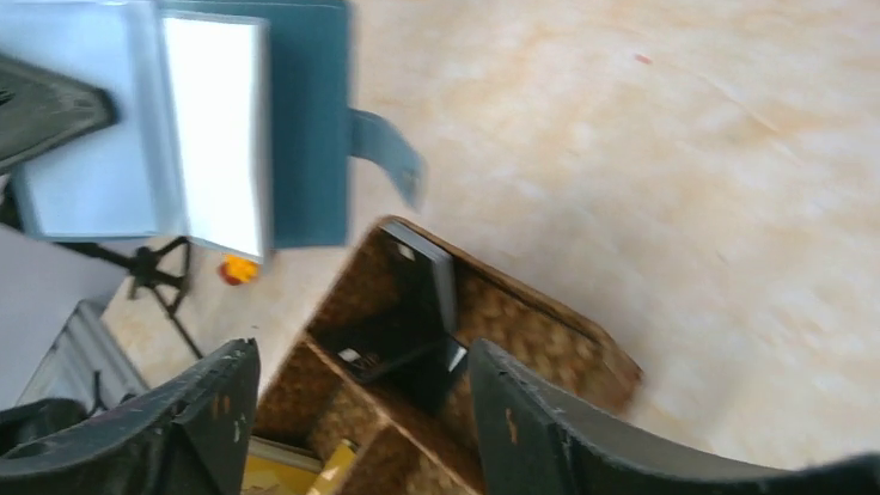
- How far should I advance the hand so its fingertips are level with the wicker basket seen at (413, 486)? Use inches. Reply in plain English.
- 1.8 inches ahead.
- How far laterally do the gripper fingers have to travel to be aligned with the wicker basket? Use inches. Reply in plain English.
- Just about 1.3 inches to the right.
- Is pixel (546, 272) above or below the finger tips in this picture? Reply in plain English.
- Pixel (546, 272) appears above the finger tips in the picture.
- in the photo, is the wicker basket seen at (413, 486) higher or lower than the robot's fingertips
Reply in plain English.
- The wicker basket seen at (413, 486) is lower in the photo.
